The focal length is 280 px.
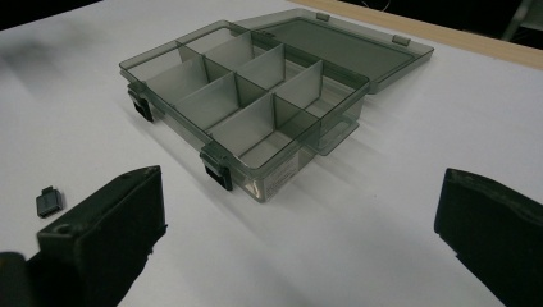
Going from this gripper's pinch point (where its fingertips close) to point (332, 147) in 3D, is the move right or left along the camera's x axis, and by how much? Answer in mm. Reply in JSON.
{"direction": "right", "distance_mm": 32}

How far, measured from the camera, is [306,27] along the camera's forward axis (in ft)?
1.237

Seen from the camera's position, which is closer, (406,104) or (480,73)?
(406,104)

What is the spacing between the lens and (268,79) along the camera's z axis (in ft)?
0.926

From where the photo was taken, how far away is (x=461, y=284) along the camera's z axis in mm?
155

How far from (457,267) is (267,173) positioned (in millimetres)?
125

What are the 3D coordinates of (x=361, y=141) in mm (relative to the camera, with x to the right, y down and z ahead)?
(77, -10, 235)

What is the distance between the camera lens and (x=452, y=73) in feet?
0.949

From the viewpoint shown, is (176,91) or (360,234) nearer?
(360,234)

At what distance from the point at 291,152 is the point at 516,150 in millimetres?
182

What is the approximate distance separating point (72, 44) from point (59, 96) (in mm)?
147

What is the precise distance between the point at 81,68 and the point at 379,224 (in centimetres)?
39.3

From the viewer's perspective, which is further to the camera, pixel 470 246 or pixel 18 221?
pixel 18 221

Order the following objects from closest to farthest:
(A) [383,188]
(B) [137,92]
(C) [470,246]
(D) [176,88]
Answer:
(C) [470,246] < (A) [383,188] < (B) [137,92] < (D) [176,88]

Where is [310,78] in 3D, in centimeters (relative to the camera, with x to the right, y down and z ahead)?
(3.5, -6.6, 24.8)

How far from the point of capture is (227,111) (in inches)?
10.34

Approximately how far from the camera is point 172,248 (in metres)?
0.182

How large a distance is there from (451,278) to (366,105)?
0.527 feet

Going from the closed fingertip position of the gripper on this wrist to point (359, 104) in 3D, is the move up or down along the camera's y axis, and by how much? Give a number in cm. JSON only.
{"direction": "up", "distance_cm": 4.7}

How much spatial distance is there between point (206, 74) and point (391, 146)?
0.617 feet

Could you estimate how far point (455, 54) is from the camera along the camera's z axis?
0.313 meters

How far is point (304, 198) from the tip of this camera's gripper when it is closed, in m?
0.094

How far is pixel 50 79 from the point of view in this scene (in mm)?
343

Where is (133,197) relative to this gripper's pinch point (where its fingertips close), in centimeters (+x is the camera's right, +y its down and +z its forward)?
(-4.4, 0.5, -4.1)

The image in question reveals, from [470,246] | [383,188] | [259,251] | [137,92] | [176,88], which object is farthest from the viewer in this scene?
[176,88]

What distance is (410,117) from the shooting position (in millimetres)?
251

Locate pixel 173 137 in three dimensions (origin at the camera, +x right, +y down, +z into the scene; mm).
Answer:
(-89, -14, 255)
